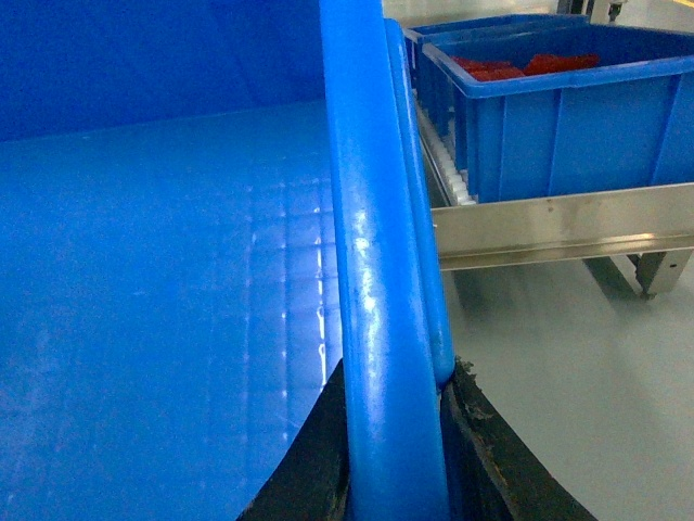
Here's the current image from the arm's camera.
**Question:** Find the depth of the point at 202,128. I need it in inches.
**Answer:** It's 11.8 in away.

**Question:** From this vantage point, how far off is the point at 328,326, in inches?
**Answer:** Depth: 9.5 in.

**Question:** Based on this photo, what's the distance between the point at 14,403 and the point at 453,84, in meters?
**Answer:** It comes to 0.576 m.

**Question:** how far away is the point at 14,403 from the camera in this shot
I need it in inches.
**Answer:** 9.6 in or so.

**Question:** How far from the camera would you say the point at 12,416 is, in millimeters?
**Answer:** Depth: 241 mm.

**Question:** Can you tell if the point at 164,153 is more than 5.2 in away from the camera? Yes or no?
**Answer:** yes

